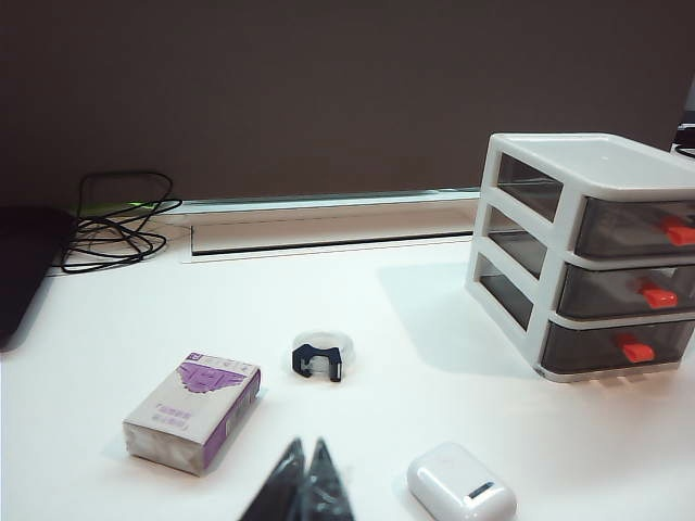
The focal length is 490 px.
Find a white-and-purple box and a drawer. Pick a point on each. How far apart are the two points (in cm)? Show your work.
White-and-purple box: pixel (181, 423), depth: about 28.8 cm
Drawer: pixel (614, 347), depth: about 37.9 cm
Gap in the image plane: about 30.0 cm
Depth gap = 37.9 - 28.8 = 9.1 cm
Total distance = sqrt(gap in the image plane^2 + depth gap^2) = sqrt(30.0^2 + 9.1^2) = 31.3 cm
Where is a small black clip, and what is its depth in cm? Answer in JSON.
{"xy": [302, 355], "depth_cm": 37.0}
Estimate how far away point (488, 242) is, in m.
0.466
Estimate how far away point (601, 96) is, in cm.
74.0
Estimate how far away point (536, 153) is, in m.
0.388
